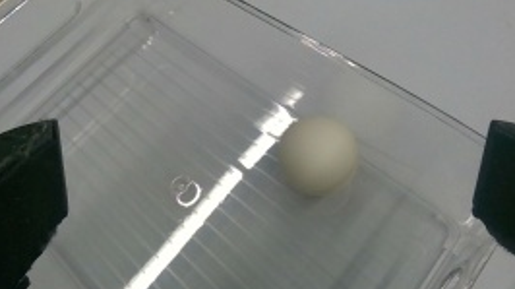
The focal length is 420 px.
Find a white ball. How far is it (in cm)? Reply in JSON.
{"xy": [318, 146], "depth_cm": 20.9}
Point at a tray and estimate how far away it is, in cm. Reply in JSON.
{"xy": [194, 253], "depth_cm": 22.4}
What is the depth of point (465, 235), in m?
0.205
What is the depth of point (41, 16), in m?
0.336
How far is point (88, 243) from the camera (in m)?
0.237
